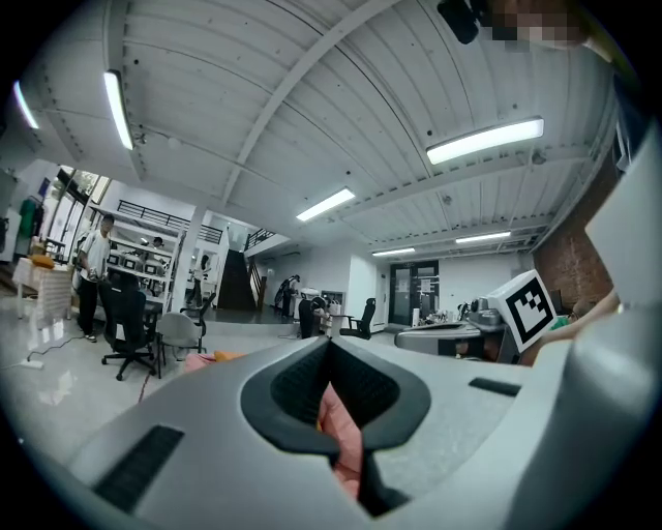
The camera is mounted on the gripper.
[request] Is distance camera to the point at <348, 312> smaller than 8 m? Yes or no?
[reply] Yes.
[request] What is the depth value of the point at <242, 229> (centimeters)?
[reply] 676.3 cm from the camera.
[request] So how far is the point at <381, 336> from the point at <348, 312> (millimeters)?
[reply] roughly 1542 mm
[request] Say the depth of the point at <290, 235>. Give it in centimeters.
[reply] Maybe 397.9 cm.
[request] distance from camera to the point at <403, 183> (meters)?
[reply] Roughly 2.042 m.
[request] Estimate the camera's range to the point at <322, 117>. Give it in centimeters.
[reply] I'd say 124.2 cm.
